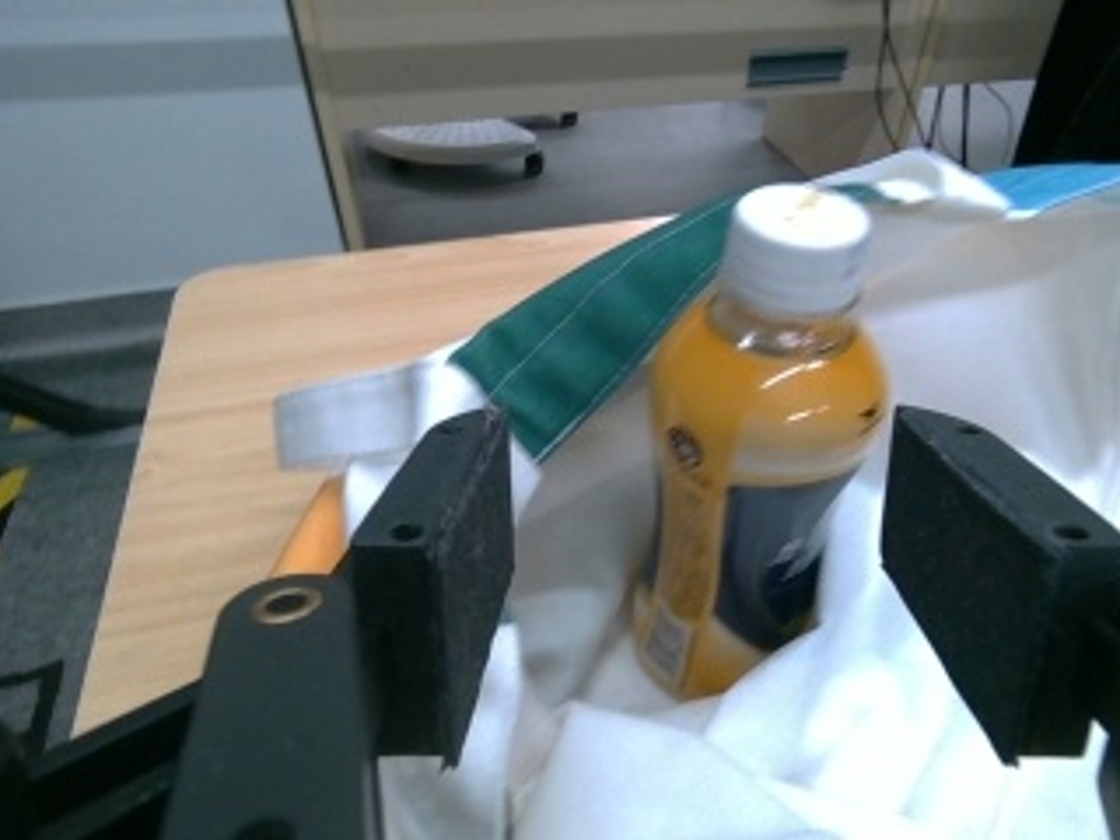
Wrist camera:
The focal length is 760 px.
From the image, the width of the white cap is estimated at 29 mm.
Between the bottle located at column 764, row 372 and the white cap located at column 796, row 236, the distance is 31 mm.
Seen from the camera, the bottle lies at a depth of 172 mm.
